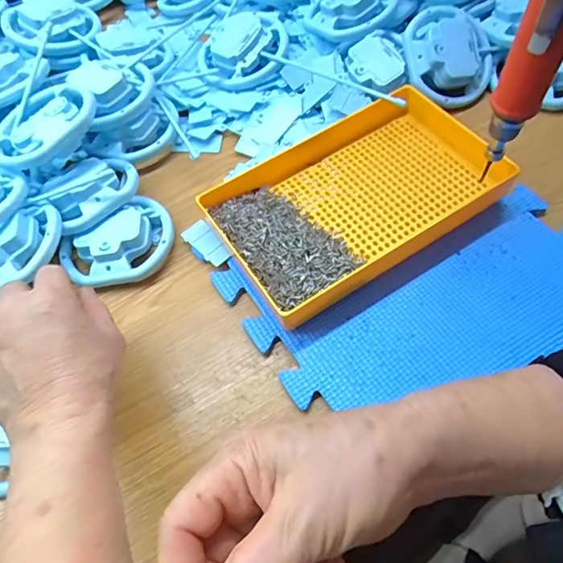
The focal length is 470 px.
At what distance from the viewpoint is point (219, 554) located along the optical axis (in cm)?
20.2

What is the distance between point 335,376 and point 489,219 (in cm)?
20.7

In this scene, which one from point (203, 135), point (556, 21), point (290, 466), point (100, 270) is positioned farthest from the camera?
point (203, 135)

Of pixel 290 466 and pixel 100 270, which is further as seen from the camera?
pixel 100 270

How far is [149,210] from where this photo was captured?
451mm

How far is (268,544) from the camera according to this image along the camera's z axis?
174 mm

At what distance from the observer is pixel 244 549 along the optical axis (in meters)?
0.175

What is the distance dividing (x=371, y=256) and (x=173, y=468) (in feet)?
0.755

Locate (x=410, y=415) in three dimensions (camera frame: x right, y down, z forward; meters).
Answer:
(0.056, 0.058, 0.206)

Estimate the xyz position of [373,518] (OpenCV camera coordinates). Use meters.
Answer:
(0.036, 0.092, 0.184)

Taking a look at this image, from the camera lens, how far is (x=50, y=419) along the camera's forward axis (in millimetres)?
245

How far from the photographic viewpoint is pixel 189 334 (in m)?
0.402

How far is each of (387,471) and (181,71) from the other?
0.524 metres

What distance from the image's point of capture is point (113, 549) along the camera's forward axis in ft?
0.701

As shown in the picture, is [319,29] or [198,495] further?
[319,29]

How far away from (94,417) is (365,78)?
16.69 inches

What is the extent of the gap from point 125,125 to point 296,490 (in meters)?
0.414

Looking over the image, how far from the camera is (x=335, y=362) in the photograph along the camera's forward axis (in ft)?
1.211

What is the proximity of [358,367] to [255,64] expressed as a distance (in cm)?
36.0

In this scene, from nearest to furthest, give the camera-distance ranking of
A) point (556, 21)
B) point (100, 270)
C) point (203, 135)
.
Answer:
point (556, 21), point (100, 270), point (203, 135)

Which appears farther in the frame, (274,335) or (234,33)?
(234,33)

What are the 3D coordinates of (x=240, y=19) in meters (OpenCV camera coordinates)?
(-0.047, -0.300, 0.543)

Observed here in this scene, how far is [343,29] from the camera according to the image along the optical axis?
53.3 cm
